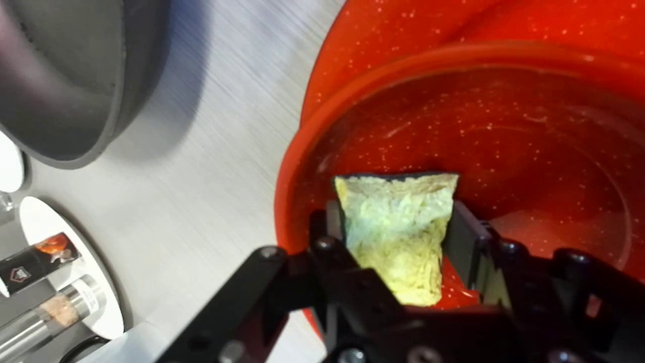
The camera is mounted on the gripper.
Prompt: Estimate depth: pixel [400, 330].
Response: I'd estimate 8.0 cm.

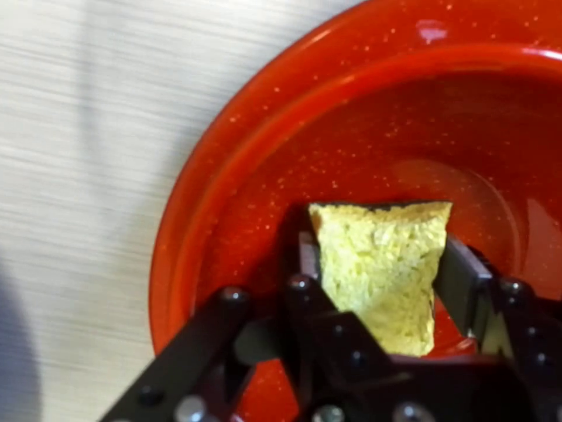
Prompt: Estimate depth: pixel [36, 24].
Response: I'd estimate 15.8 cm.

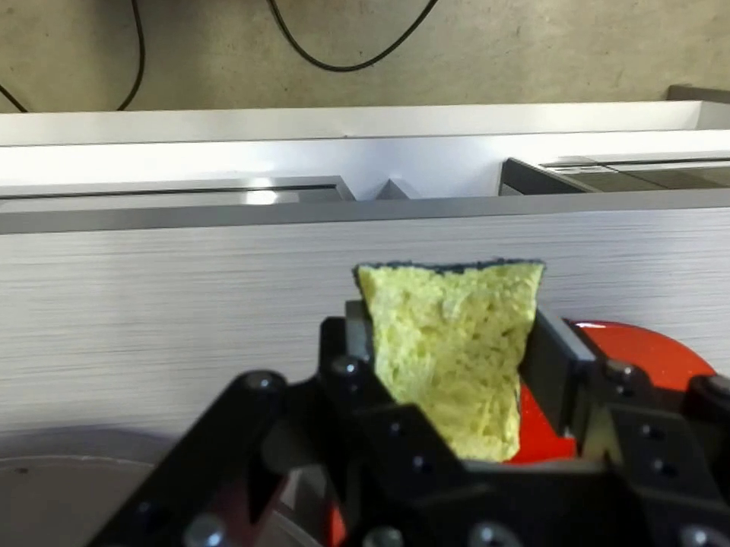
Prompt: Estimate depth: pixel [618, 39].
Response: I'd estimate 127.7 cm.

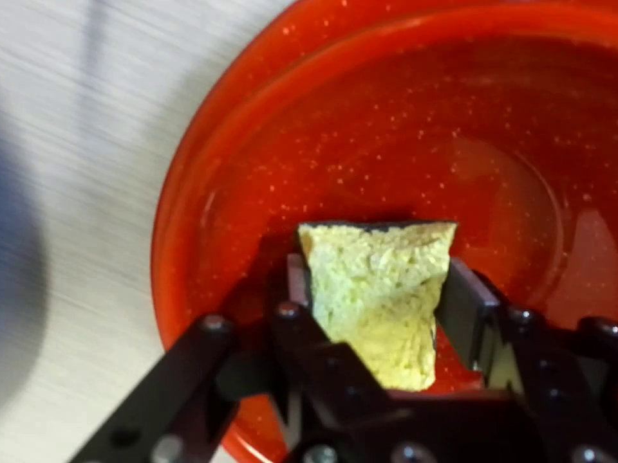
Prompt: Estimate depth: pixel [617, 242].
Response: I'd estimate 17.1 cm.

